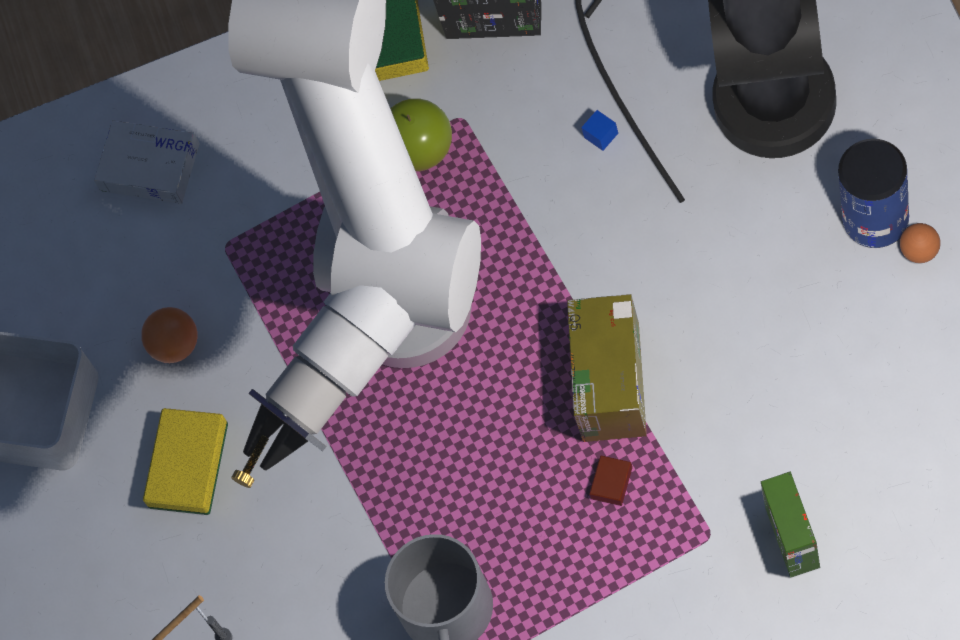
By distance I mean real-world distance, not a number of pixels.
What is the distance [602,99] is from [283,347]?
1.368 feet

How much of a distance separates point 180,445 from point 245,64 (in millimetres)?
585

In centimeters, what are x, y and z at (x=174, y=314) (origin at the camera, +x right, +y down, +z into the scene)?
(-30.7, -0.6, 304.3)

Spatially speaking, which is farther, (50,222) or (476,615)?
(50,222)

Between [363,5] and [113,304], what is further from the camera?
[113,304]

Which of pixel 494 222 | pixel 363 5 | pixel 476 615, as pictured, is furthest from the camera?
pixel 494 222

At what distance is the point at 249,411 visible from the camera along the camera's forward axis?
9.999ft

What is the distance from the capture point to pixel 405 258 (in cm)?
260.6

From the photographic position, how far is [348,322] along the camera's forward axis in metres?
2.62

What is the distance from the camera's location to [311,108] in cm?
256.1

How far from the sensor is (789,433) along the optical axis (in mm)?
2954

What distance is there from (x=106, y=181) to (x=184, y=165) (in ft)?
0.27

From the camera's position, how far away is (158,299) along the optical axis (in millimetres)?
3110

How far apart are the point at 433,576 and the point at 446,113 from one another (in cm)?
50.4

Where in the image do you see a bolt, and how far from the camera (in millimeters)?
(218, 630), 2693 millimeters

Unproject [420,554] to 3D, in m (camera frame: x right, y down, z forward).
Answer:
(-0.057, 0.226, 2.912)

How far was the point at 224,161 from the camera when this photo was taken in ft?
10.37

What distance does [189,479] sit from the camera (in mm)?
3003
